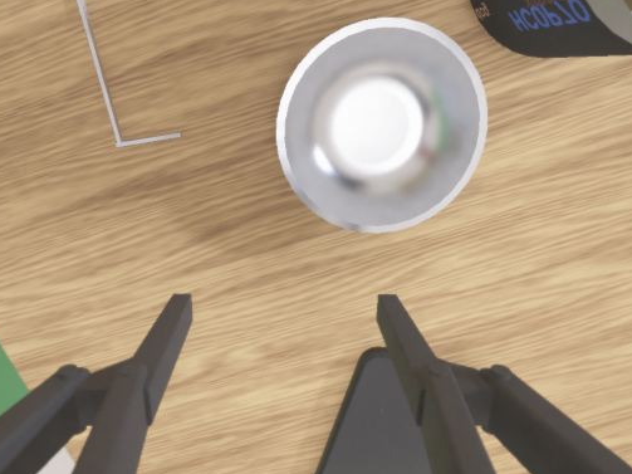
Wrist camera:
> Measured from the camera, is the bowl located at (382, 125) farther than the phone located at (372, 457)? (yes/no)
no
> Say how much deeper the spot at (493, 319) sits than the hex key located at (99, 66). (Unit: cm) Leave out the unit.
5.7
> distance camera the spot at (530, 302)
(Unit: cm) Leave out the unit.
23.9
